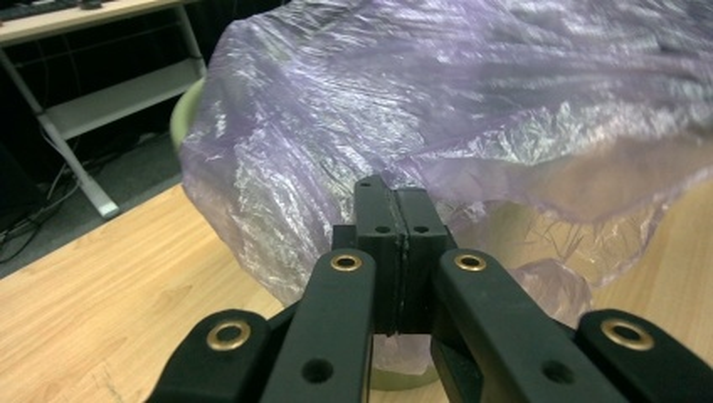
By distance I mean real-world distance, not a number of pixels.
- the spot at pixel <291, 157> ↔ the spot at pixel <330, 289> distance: 86 millimetres
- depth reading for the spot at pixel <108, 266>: 388 millimetres
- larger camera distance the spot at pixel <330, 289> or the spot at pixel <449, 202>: the spot at pixel <449, 202>
